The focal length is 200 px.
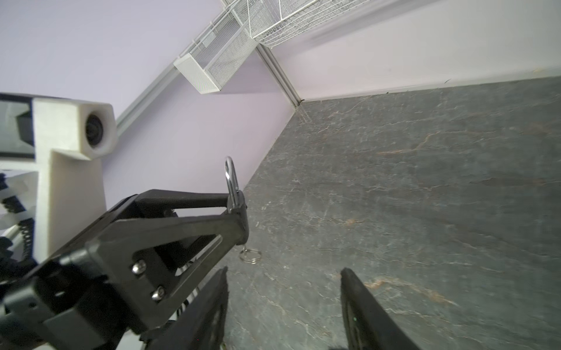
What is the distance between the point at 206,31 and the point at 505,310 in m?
0.805

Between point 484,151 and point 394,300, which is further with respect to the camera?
point 484,151

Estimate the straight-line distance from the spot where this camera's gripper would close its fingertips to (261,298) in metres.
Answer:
0.405

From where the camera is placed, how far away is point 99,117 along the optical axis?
12.3 centimetres

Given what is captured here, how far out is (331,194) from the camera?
0.477m

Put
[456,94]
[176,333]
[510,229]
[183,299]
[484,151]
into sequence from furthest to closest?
[456,94], [484,151], [510,229], [183,299], [176,333]

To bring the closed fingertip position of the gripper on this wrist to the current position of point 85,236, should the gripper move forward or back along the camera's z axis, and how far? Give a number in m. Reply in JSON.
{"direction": "forward", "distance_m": 0.026}

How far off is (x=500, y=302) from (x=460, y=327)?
0.055 metres

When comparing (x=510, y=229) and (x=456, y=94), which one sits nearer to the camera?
(x=510, y=229)

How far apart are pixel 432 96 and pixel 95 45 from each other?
2.649ft

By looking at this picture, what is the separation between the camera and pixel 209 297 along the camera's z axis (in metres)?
0.078

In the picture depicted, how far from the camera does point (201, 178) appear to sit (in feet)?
2.209

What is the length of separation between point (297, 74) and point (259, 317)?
0.725 metres

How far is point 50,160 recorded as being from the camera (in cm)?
10.5

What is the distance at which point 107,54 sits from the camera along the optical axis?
1.586ft

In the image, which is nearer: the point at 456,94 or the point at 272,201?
the point at 456,94

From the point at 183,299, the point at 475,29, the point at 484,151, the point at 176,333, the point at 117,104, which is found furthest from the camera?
the point at 117,104

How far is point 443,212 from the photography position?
325mm

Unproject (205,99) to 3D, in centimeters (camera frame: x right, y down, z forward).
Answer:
(-25.8, -21.2, 64.8)

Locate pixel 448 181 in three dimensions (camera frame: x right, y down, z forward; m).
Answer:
(0.288, 0.021, 0.345)

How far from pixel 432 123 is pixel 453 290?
302 millimetres

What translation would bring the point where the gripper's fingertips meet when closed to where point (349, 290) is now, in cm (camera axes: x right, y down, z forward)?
(2.7, -0.5, -1.7)

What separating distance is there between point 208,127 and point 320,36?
1.447 ft

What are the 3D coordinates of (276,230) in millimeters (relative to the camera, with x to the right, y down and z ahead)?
(-19, 152, 514)

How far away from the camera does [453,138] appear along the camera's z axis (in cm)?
37.9

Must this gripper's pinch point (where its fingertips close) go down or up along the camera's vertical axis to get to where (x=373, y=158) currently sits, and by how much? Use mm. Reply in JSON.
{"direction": "up", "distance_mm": 72}

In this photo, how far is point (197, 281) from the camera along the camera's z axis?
0.132 meters
